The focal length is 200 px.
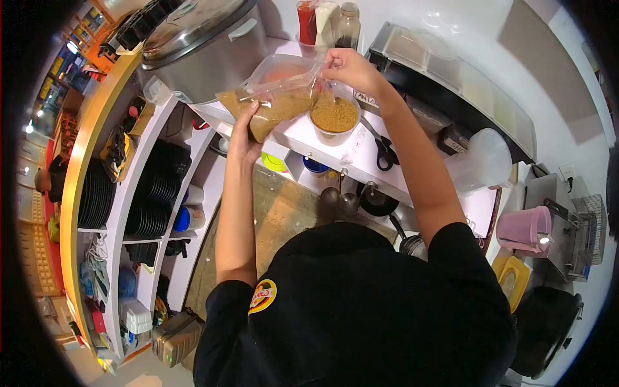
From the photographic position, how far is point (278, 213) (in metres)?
1.327

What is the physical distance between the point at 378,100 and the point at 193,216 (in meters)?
1.239

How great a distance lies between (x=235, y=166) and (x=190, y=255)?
4.027 ft

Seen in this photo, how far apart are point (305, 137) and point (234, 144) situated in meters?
0.211

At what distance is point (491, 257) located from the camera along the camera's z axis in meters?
0.395

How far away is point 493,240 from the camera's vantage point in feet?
1.315

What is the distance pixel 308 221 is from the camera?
132.8cm

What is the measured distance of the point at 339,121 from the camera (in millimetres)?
394

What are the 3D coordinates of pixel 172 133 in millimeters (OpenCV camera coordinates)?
(-775, -298, 814)

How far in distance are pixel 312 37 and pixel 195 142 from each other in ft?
2.707

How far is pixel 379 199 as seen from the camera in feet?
4.194

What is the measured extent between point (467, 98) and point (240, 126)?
0.441m

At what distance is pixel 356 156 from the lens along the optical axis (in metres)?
0.479

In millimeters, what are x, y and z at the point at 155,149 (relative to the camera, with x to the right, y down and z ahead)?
(-700, -176, 628)

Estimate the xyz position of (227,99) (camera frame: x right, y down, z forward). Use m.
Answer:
(-0.163, -0.162, 0.304)

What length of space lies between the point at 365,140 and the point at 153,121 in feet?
2.614

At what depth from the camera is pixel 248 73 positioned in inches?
19.04

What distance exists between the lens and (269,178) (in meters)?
1.360
